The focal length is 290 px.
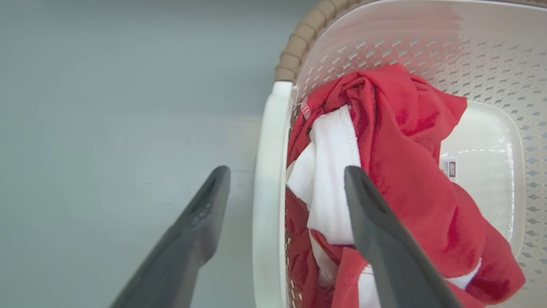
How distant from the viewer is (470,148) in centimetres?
27.1

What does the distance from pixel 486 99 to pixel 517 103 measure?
0.025m

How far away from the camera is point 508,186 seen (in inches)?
10.78

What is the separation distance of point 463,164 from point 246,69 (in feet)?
0.749

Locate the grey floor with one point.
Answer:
(54,117)

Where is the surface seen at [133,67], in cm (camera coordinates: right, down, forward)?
(-12.1, -7.5, 25.6)

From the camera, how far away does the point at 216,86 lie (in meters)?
0.266

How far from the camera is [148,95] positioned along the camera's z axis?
25.6 cm

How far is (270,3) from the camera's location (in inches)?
10.96

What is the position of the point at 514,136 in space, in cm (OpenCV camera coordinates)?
(23.6, -1.8, 26.6)

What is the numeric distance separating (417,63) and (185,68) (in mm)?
191

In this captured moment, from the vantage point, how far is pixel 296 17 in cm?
28.0

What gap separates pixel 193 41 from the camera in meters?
0.267

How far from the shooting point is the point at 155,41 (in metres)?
0.262

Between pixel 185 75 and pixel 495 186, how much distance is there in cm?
31.9

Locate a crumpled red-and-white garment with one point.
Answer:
(416,165)
